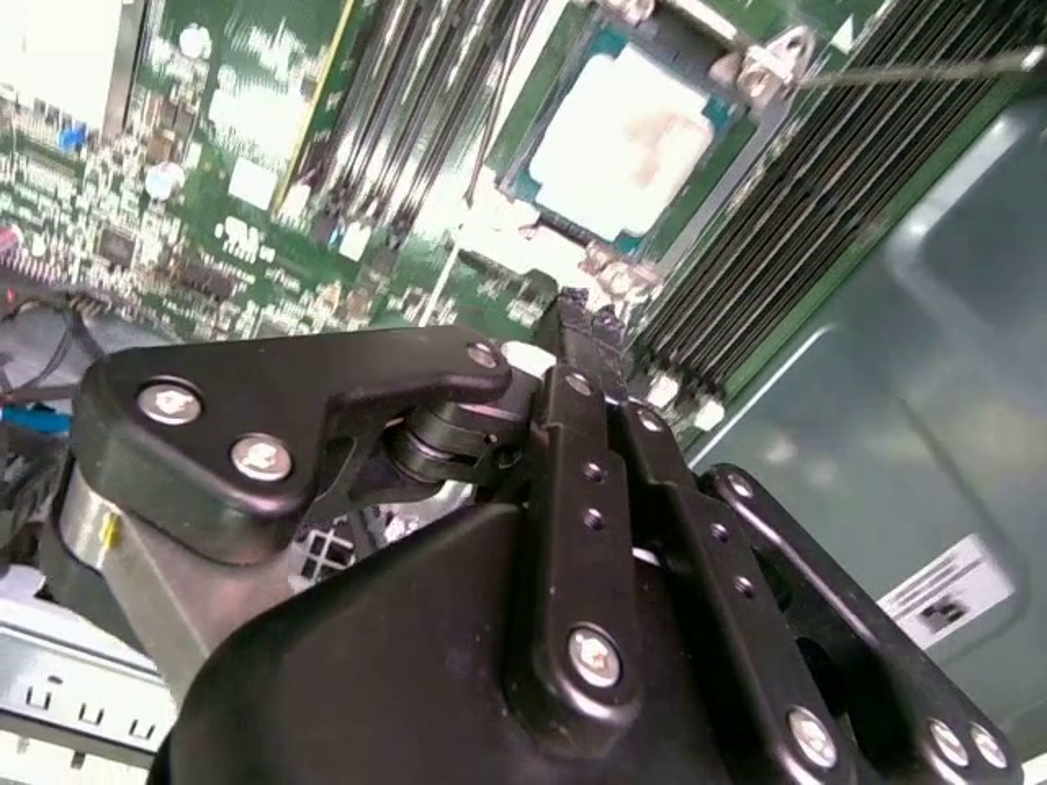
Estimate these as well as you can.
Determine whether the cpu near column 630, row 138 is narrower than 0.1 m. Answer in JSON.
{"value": true}

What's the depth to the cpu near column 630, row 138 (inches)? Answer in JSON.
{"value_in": 7.4}

